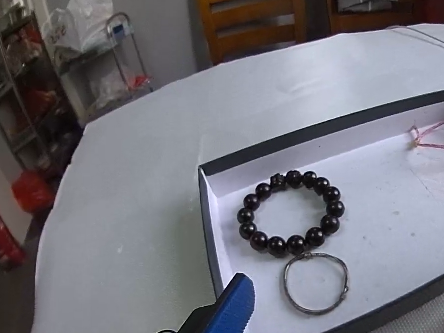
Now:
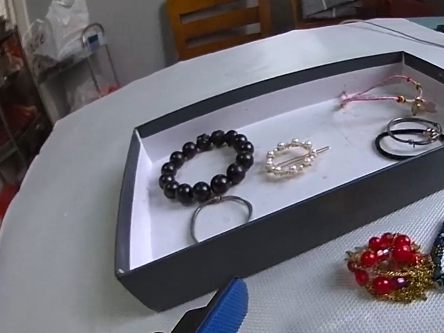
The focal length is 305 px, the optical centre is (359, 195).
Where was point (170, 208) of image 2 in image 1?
[256, 259]
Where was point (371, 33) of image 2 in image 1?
[421, 43]
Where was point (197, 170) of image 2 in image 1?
[276, 214]
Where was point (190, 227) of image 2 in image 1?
[283, 286]
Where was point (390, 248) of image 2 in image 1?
out of view
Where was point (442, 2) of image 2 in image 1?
out of view
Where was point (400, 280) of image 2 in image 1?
out of view
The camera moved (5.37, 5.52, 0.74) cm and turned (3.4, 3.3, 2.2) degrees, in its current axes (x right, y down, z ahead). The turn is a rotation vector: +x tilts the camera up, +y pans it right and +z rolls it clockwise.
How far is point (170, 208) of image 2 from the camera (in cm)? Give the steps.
Match in image 1: (256, 259)
Lens distortion: too large to triangulate
Depth ~ 20.0 cm
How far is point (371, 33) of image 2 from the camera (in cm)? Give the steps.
Match in image 1: (421, 43)
Lens distortion: too large to triangulate
Depth ~ 52.4 cm
